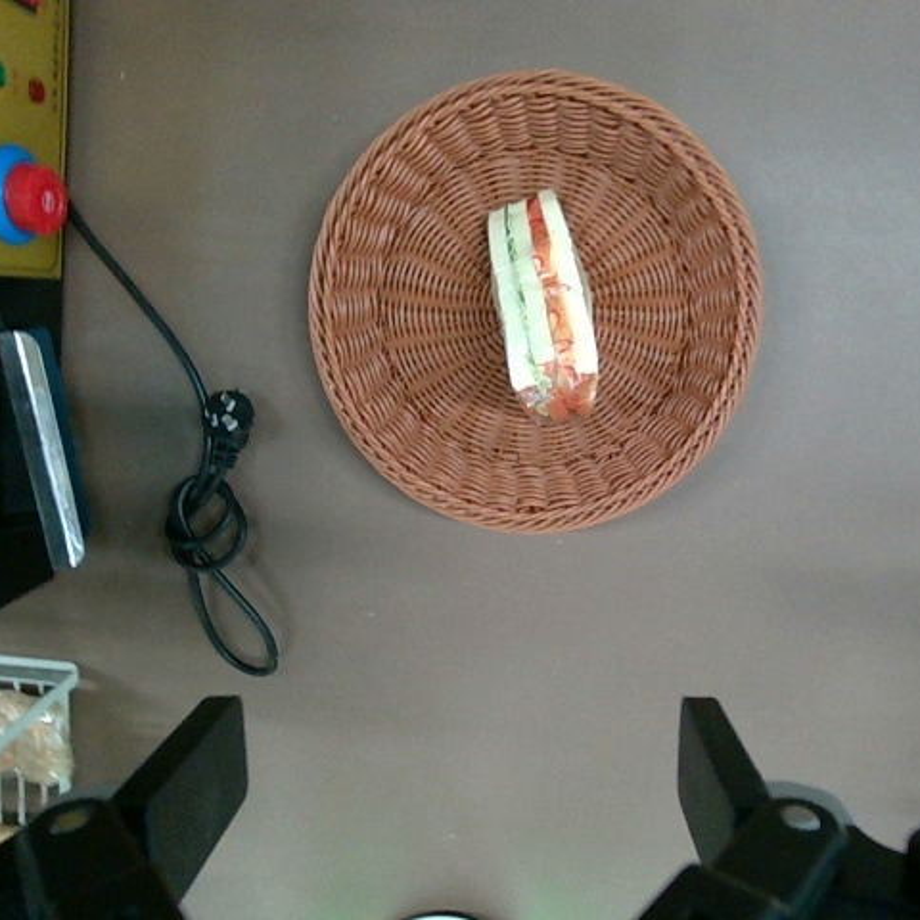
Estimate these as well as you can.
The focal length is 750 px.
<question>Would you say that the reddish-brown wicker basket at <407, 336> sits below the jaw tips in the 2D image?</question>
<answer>No.</answer>
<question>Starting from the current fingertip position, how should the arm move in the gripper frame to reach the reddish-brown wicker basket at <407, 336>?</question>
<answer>Left by 6.9 centimetres / up by 8.5 centimetres / forward by 38.4 centimetres.</answer>
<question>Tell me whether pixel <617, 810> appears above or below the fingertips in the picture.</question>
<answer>Below.</answer>
